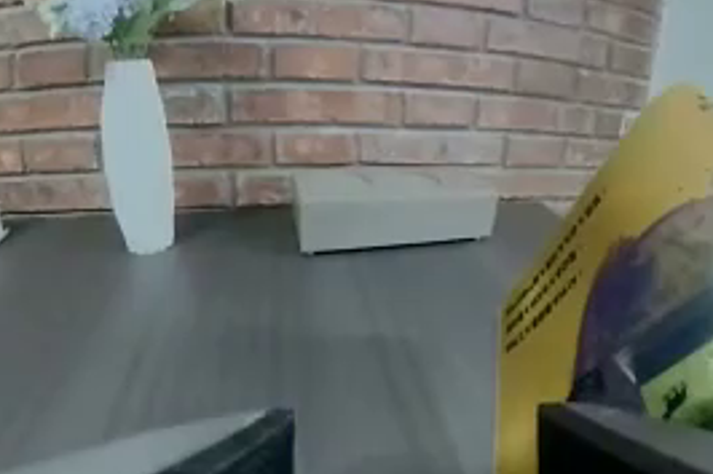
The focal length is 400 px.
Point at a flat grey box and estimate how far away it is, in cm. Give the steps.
Location: (395, 212)
Edges: (293, 211), (497, 211)
Apparent span = 497 - 293 = 204 px
Physical span ≈ 24.7 cm
Distance from the camera = focal length × physical span / apparent span = 400 × 24.7 / 204 = 48.4 cm
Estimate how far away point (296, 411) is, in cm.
24.8
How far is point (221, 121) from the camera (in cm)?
50.7
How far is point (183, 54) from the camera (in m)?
0.462
